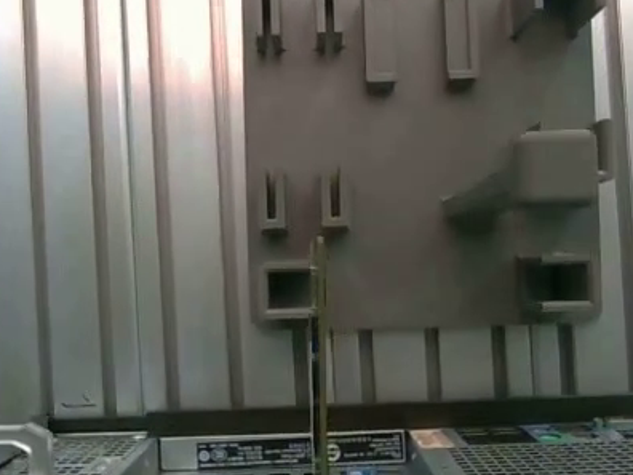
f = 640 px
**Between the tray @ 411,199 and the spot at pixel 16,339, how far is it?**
I'd say 0.256 metres.

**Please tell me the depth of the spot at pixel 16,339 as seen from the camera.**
Somewhere near 0.379 metres.

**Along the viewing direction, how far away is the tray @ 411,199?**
The depth is 0.381 metres.

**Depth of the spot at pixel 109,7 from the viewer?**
Close to 0.397 metres.

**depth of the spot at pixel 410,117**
Roughly 0.384 metres.

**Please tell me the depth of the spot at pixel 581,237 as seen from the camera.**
It's 0.380 metres away.

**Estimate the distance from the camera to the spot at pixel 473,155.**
About 0.382 metres.

